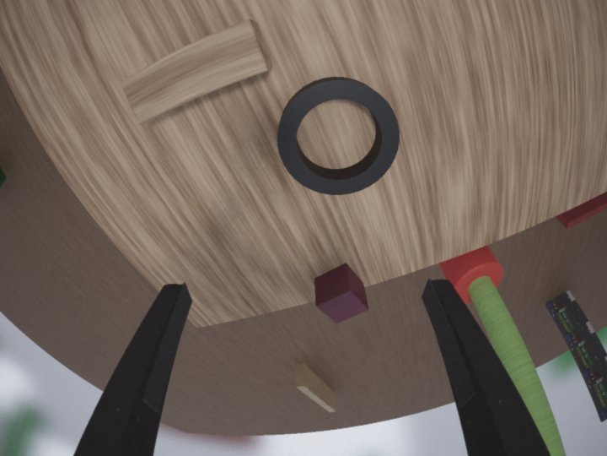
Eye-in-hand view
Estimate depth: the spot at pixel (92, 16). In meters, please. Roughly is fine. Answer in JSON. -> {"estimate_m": 0.17}
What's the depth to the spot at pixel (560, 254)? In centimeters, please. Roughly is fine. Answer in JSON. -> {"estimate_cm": 146}
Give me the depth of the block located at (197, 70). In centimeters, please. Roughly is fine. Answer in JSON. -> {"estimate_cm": 18}
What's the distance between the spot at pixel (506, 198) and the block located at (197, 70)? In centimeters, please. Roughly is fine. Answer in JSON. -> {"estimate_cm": 37}
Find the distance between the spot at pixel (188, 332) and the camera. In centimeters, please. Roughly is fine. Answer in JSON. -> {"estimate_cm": 186}
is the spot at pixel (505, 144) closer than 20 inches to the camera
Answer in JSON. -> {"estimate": true}
